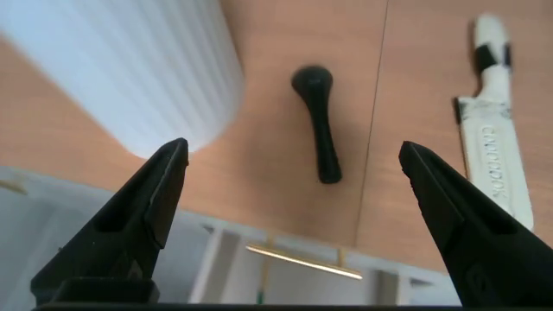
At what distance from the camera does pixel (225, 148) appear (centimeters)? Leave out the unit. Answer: 28.7
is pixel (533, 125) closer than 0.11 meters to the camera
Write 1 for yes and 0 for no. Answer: 0
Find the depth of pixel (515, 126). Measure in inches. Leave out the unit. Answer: 10.6
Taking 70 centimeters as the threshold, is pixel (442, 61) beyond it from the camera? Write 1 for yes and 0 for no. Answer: 0
